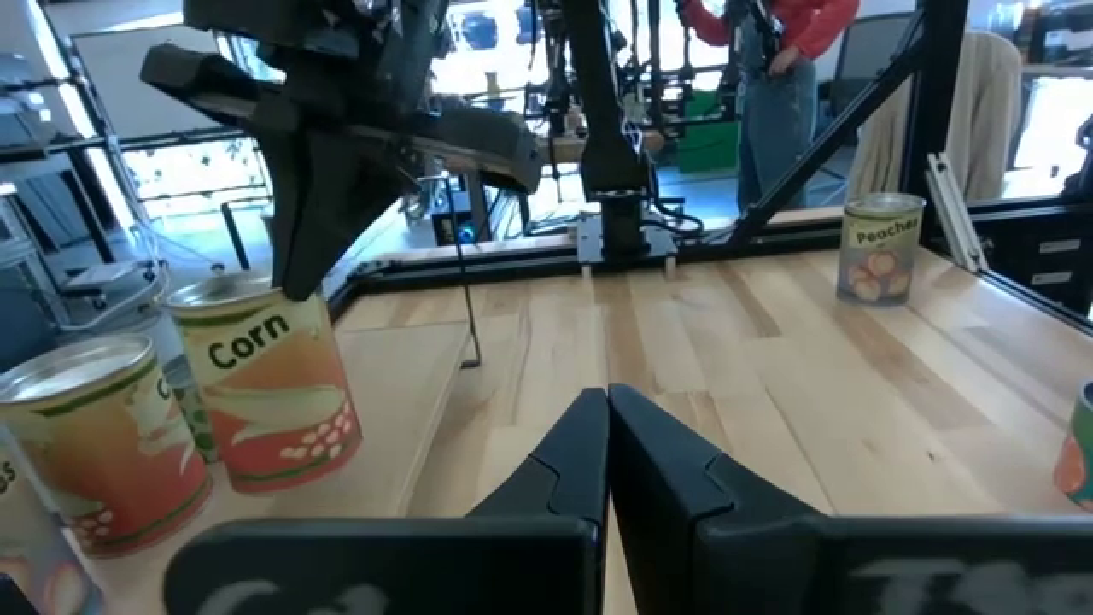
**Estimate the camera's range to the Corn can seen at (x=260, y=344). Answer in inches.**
I'd estimate 10.2 inches.

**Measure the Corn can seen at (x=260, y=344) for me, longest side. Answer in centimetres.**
It's about 11.5 centimetres long.

